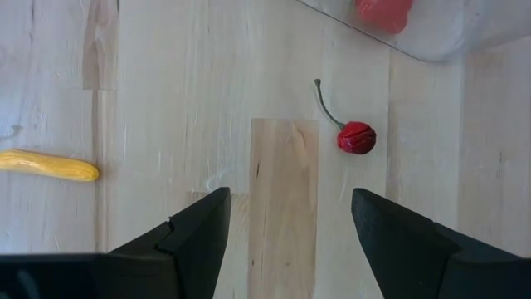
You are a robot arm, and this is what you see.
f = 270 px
> does the gripper's pointing line pass within 2 centimeters of the cherry at (357, 138)
Reply YES or NO.
NO
> In the direction the fingers point, how far is the cherry at (357, 138) ahead of the jaws in centimetres?
5.4 centimeters
